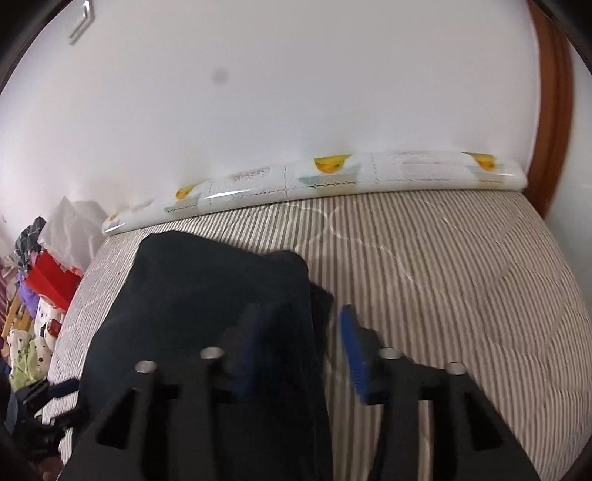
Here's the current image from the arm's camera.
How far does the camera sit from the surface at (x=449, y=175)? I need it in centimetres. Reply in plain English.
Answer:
The surface at (x=449, y=175) sits 27.9 centimetres from the camera.
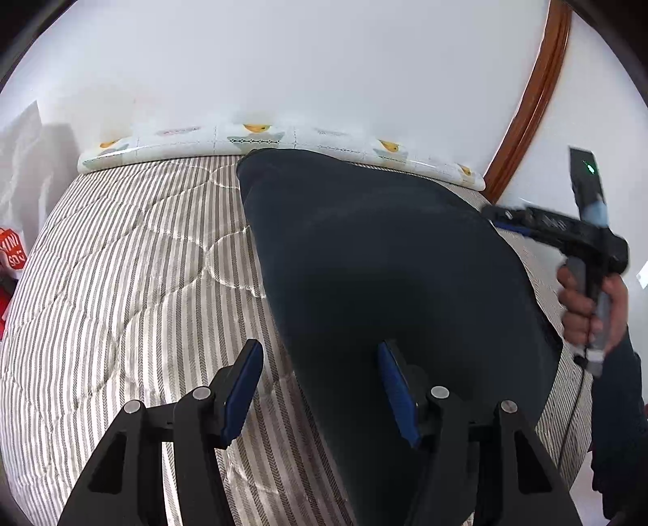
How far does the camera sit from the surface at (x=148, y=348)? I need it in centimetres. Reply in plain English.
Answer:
The surface at (x=148, y=348) sits 14.9 centimetres from the camera.
